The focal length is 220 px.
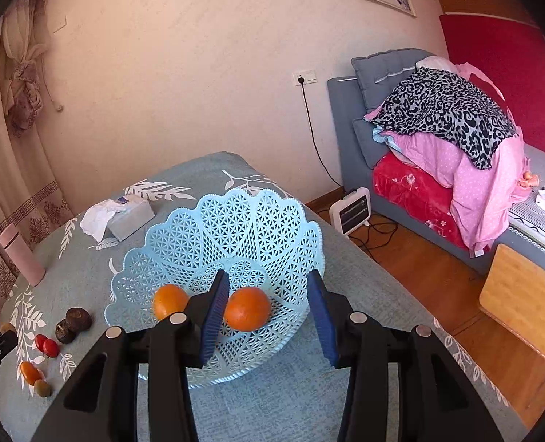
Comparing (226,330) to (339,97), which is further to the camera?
(339,97)

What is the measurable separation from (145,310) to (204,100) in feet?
3.58

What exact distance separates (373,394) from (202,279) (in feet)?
0.72

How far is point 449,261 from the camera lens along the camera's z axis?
36.25 inches

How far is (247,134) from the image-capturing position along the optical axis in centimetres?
117.4

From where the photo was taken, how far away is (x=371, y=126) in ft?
3.81

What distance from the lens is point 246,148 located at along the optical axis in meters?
1.20

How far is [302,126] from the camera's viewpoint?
1.29 meters

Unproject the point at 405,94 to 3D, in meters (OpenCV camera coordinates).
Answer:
(0.812, -0.764, 1.023)

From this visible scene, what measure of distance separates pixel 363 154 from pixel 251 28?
3.342ft

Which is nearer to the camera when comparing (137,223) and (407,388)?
(407,388)

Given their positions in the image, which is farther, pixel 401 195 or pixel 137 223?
pixel 401 195

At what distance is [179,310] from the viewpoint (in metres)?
0.18

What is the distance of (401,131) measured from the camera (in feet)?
3.30

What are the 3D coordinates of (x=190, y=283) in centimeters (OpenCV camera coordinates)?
(-9.2, 7.1, 23.5)

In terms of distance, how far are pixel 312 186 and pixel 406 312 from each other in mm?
1416

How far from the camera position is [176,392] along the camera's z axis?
0.04m

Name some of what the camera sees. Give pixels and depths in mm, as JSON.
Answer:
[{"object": "basket", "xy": [225, 221], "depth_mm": 262}, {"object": "orange", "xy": [247, 308], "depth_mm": 156}, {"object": "small heater", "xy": [354, 209], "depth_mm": 1257}]
